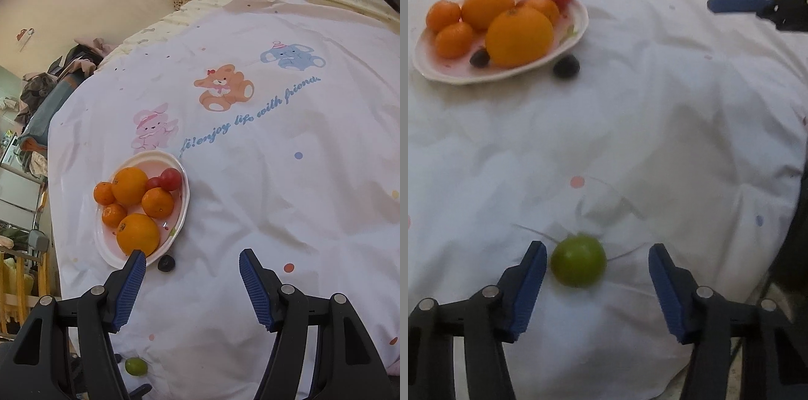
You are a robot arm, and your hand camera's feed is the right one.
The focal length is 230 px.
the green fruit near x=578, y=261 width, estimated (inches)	1.2
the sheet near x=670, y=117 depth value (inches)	6.9
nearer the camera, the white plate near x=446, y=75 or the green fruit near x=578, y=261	green fruit
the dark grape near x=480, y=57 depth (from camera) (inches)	6.8
